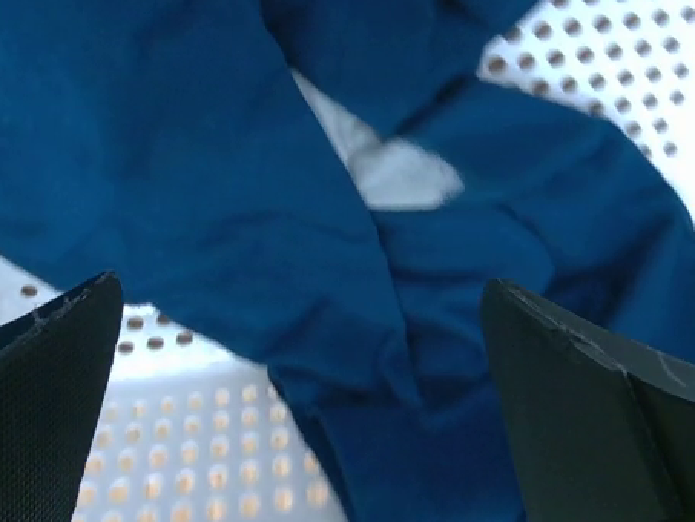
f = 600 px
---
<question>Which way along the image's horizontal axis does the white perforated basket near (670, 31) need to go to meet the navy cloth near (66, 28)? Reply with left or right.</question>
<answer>left</answer>
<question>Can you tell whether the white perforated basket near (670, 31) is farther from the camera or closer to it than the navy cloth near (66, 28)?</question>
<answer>farther</answer>
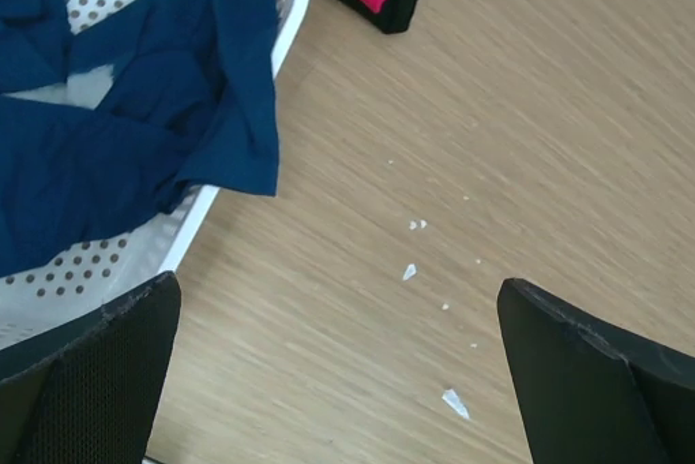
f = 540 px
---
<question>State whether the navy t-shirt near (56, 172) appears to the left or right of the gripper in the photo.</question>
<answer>left</answer>
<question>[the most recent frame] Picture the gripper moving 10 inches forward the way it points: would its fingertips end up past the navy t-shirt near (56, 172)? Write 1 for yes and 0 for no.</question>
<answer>1</answer>
